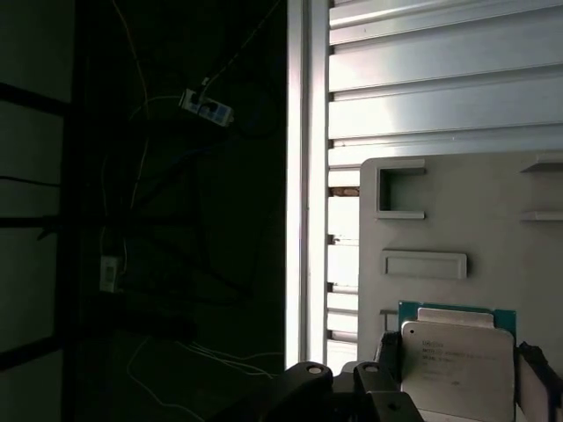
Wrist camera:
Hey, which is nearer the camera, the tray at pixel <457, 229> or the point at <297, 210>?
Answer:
The tray at pixel <457, 229>.
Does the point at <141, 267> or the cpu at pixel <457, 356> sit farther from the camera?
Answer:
The point at <141, 267>.
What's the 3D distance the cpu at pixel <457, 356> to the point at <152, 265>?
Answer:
About 50.6 inches.
